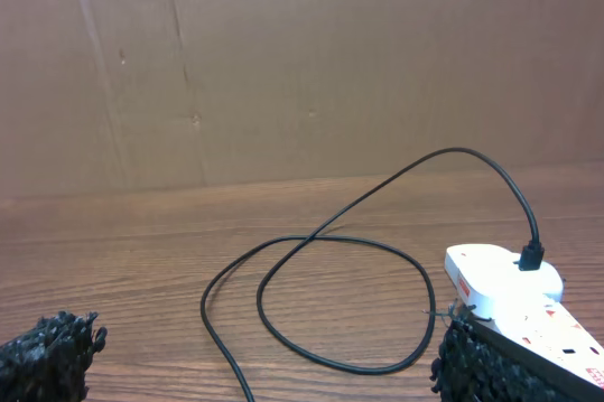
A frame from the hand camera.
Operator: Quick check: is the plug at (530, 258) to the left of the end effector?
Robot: Nope
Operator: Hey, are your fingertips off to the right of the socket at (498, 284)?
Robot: Nope
